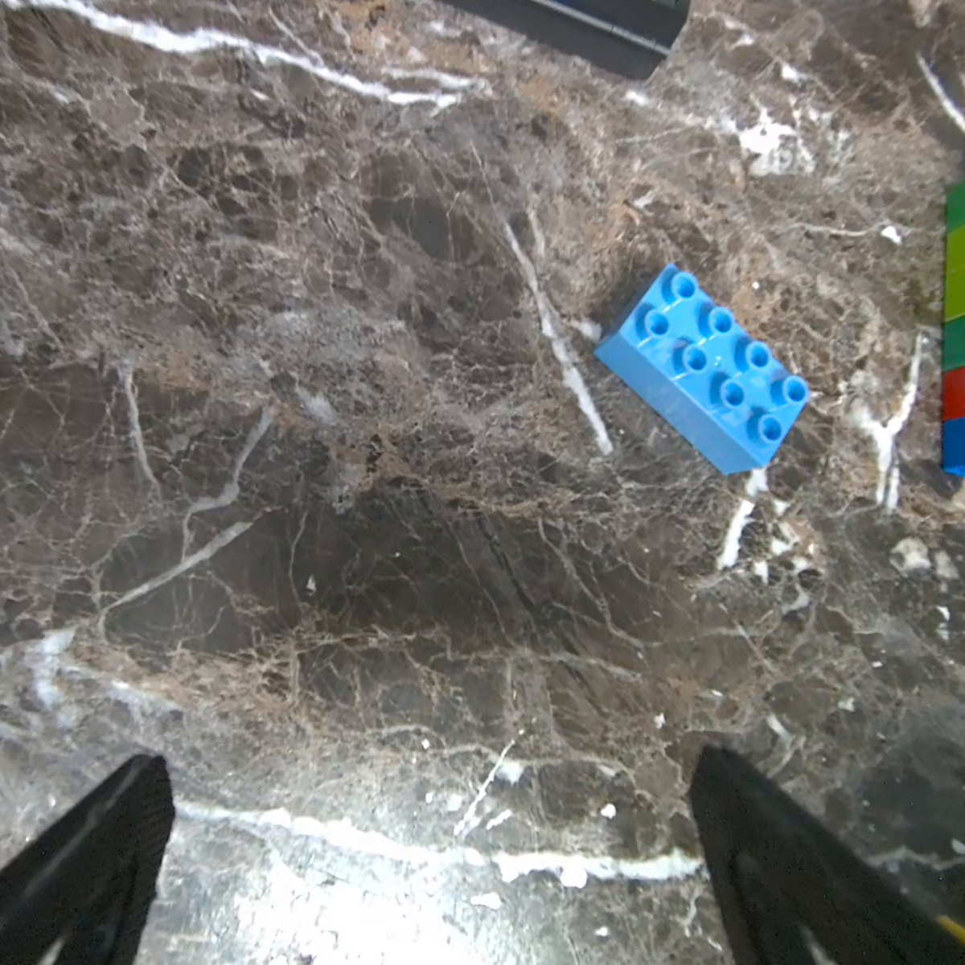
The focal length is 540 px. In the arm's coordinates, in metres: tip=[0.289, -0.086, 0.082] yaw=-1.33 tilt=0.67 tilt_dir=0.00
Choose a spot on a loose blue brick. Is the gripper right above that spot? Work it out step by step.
Loose blue brick: at (701, 369)
Spot straight below the gripper: (381, 689)
Error right in the picture ≈ 0.099 m
Error up in the picture ≈ 0.092 m
Picture right, in the arm's axes = (cos(yaw), sin(yaw)) = (cos(-1.33), sin(-1.33)) = (0.238, -0.971)
Picture up, in the arm's axes = (-sin(yaw), cos(yaw)) = (0.971, 0.238)
Move = error right × picture right + error up × picture up = 0.099 × (0.238, -0.971) + 0.092 × (0.971, 0.238) = (0.113, -0.074) m
Goal = tip + move = (0.289, -0.086) + (0.113, -0.074) = (0.402, -0.160) m
Distance to move = √(0.113² + (-0.074)²) = 0.135 m
Lined up (within 0.02 m)? 0.135 ≥ 0.02, so no
